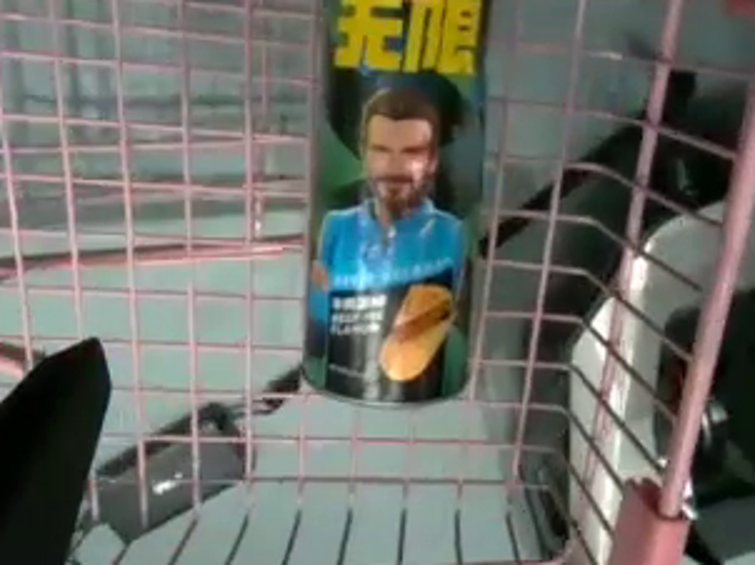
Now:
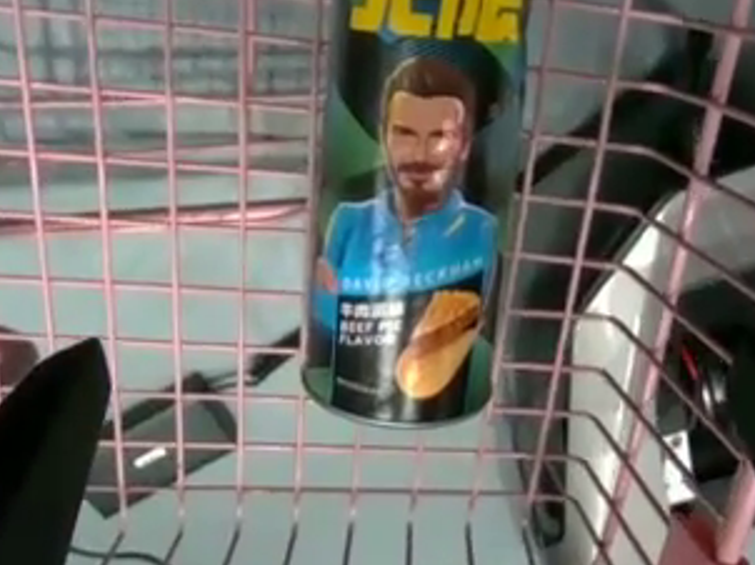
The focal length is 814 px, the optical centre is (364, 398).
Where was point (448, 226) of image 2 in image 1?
[421, 228]
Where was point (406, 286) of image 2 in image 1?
[386, 280]
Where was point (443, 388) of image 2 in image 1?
[422, 372]
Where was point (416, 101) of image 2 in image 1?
[389, 123]
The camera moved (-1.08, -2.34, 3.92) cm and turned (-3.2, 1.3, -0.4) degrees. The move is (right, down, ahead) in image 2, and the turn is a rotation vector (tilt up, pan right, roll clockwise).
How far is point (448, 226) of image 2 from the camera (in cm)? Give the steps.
In image 1: (421, 228)
Lens distortion: small
With the camera's turn undone = (421, 228) rotated by (3.2, -1.3, 0.4) degrees = (404, 181)
Parallax in y = 181 - 226 = -45 px
Pixels from centre = 181 - 398 = -217 px
Depth = (focal length * move down - pixels from centre * move ahead) / parallax = (814 * (-2.34) - (-217) * 3.92) / (-45) = (-1904.76 - (-850.64)) / (-45) = -1054.12 / (-45) = 23.4 cm
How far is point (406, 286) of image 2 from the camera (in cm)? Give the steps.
In image 1: (386, 280)
Lens distortion: small
With the camera's turn undone = (386, 280) rotated by (3.2, -1.3, 0.4) degrees = (369, 233)
Parallax in y = 233 - 286 = -53 px
Pixels from centre = 233 - 398 = -165 px
Depth = (focal length * move down - pixels from centre * move ahead) / parallax = (814 * (-2.34) - (-165) * 3.92) / (-53) = (-1904.76 - (-646.8)) / (-53) = -1257.96 / (-53) = 23.7 cm
